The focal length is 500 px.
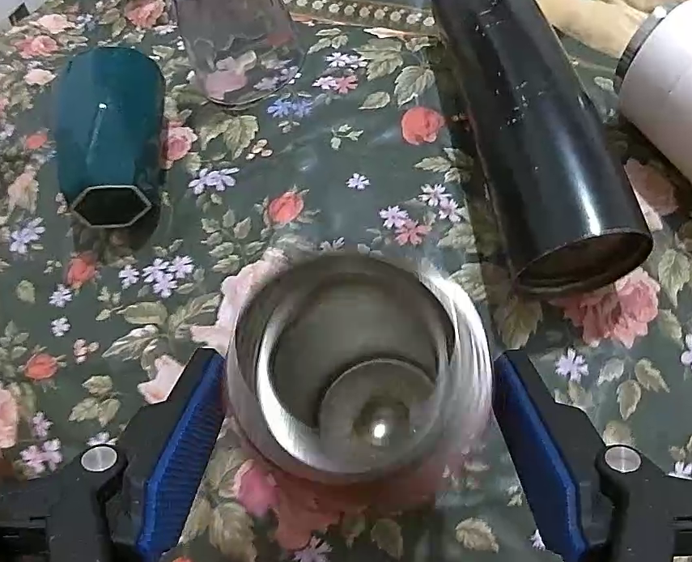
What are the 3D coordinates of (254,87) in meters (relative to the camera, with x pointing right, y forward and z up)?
(-0.058, 0.297, 0.121)

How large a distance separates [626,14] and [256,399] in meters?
0.56

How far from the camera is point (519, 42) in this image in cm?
20.7

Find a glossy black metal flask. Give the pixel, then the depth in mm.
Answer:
(541, 121), 188 mm

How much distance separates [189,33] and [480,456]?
268mm

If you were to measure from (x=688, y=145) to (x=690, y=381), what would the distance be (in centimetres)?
11.3

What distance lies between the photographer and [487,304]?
0.22 m

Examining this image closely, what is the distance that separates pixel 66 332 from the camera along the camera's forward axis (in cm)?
23.9

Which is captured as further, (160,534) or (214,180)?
(214,180)

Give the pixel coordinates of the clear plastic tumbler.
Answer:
[237, 36]

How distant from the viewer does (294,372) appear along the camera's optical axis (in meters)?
0.10

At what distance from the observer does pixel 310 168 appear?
260 mm

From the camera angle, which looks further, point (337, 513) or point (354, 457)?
point (337, 513)

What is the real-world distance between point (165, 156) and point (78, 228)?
0.226 feet

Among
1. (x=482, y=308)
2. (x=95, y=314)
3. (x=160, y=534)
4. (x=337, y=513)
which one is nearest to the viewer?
(x=160, y=534)

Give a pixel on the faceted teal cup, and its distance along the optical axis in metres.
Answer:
(108, 134), 0.227 metres

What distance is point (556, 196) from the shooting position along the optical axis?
0.17 meters

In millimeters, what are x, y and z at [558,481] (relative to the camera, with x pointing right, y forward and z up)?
(35, 74, -34)

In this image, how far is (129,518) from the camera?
6.6cm

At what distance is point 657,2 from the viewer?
1.373 feet
